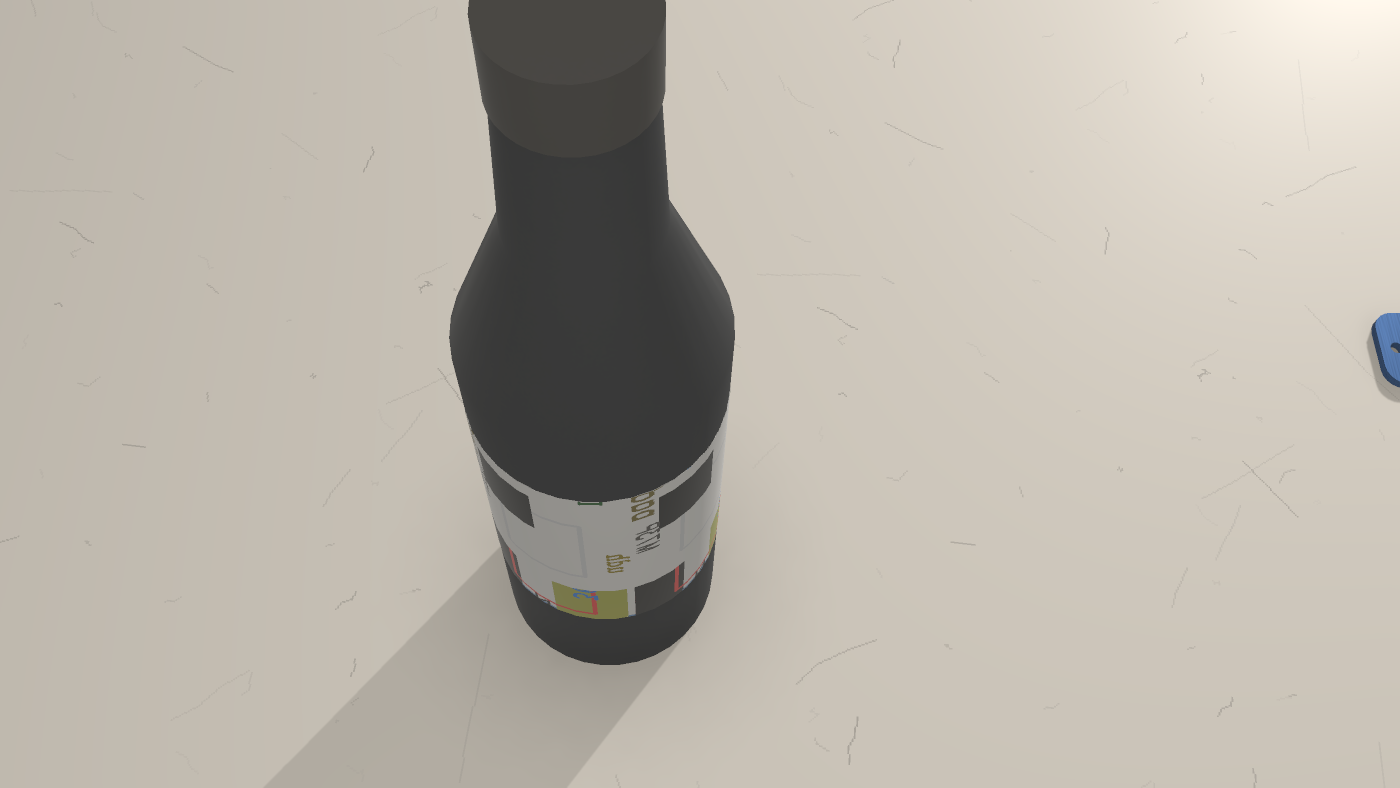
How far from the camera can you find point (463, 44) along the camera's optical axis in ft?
1.669

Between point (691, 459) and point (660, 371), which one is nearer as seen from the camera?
point (660, 371)

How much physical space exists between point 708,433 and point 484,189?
0.691 ft

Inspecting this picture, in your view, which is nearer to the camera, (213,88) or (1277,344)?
(1277,344)

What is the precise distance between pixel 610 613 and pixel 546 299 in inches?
5.14

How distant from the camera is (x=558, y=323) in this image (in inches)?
10.05

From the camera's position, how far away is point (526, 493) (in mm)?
303

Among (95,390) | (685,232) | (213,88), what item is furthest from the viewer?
(213,88)

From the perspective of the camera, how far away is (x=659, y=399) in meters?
0.273

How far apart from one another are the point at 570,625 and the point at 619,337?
0.137 meters

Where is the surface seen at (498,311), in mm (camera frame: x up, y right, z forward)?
(16, -38, 262)

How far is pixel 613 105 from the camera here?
210 millimetres

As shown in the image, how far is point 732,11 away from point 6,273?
0.269m

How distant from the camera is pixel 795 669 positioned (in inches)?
15.73

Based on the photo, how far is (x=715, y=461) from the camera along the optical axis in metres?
0.319

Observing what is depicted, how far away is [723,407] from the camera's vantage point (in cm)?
30.2

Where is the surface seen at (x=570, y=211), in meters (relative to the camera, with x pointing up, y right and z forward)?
(0.030, -0.022, 0.230)

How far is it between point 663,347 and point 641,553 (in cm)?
7.8

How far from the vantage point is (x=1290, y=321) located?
461 millimetres

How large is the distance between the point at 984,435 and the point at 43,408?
295mm

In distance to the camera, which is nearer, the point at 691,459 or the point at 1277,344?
the point at 691,459

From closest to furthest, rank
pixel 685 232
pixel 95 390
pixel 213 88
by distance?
1. pixel 685 232
2. pixel 95 390
3. pixel 213 88

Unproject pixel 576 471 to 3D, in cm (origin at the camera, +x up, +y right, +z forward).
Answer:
(-1.6, -2.5, 28.4)
